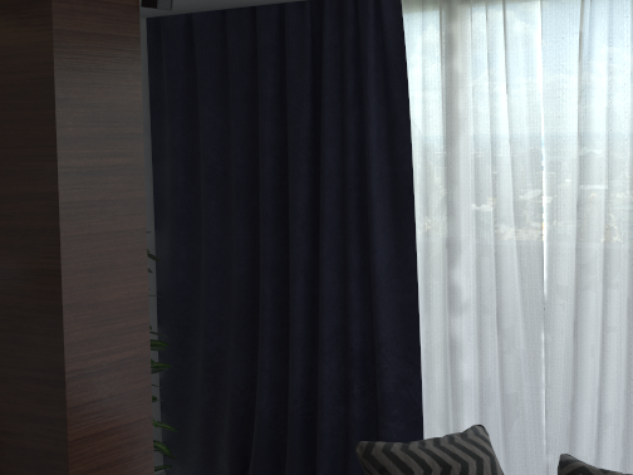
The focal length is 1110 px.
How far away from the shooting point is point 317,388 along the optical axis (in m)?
5.55

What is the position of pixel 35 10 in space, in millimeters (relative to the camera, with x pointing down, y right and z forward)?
(-827, -1023, 4046)

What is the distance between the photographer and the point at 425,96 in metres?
5.08

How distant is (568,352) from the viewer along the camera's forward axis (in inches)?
190

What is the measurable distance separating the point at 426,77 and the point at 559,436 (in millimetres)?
1716

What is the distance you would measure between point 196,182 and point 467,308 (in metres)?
1.65

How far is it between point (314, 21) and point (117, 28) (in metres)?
1.34

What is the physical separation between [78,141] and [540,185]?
1979mm

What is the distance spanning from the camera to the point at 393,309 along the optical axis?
5210mm

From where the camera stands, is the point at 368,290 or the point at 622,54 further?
the point at 368,290

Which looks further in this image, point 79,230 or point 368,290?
point 368,290

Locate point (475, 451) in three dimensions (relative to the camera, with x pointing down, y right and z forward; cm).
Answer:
(81, 60, 423)

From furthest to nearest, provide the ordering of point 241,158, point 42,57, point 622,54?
point 241,158, point 622,54, point 42,57

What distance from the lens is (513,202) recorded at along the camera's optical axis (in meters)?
4.87

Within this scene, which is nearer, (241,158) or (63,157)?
(63,157)

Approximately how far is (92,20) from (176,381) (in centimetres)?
243

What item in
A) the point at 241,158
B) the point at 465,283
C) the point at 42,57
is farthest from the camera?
the point at 241,158

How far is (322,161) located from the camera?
5303mm

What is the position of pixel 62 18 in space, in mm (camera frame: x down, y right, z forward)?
(-799, -926, 4042)

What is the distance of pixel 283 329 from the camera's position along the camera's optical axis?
5.62 m

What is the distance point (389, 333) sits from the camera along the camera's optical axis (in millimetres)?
5215

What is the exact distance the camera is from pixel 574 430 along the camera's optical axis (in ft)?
15.6

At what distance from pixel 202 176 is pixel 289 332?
938mm
